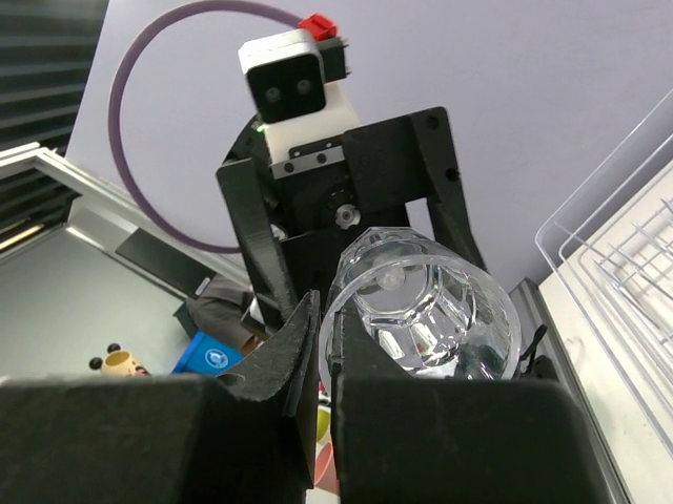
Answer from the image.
<question>From this vantage point, how far off is the surface at <593, 205>?
A. 10.0 inches
B. 6.1 inches
C. 26.7 inches
D. 16.3 inches</question>
<answer>C</answer>
<question>What's the length of the vector from the surface at <300, 55> to the surface at <631, 134>?
A. 24.1 inches
B. 14.3 inches</question>
<answer>A</answer>
<question>Report the depth value at the surface at <300, 55>.
A. 8.6 inches
B. 18.8 inches</question>
<answer>A</answer>
<question>how far is it the surface at <97, 218> to the surface at <12, 364>
A. 21.9 inches
B. 45.3 inches</question>
<answer>B</answer>
<question>Order the surface at <97, 218> and the surface at <12, 364> by distance to the camera: which is closest?
A. the surface at <97, 218>
B. the surface at <12, 364></question>
<answer>B</answer>
